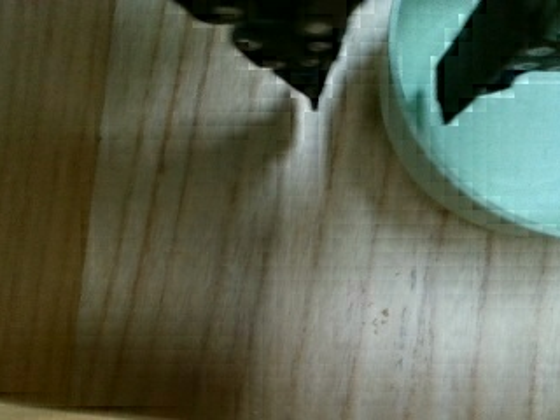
Which is nearer in depth, the spot at 44,217 or the spot at 529,104?
=> The spot at 44,217.
Camera-to-spot at 385,279 range, in centimeters?
=> 20.5 cm.
need distance the spot at 233,272 to the spot at 529,104
(Unit: centimeters)
=> 12.9 cm.
Estimate the camera's range to the spot at 546,95. (Unit: centimeters)
=> 20.5 cm.
What's the range from the camera to the spot at 233,272, in centimeters?
=> 20.5 cm.
Give an estimate of the distance between the spot at 39,112 and the spot at 301,342. (Unit: centimeters)
=> 12.0 cm.
Give the range difference of the spot at 301,342 relative to the spot at 39,112. (Unit: centimeters)
=> 4.0 cm.
